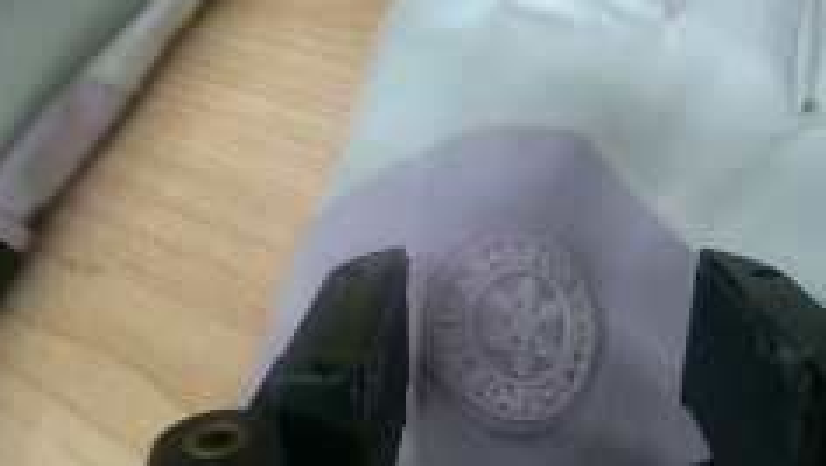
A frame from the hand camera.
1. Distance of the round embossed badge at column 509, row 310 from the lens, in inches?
~3.8 in
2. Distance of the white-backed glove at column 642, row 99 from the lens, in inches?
~4.4 in
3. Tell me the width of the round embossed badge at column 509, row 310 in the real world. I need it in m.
~0.022 m
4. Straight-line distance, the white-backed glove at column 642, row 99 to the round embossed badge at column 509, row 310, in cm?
~4.0 cm
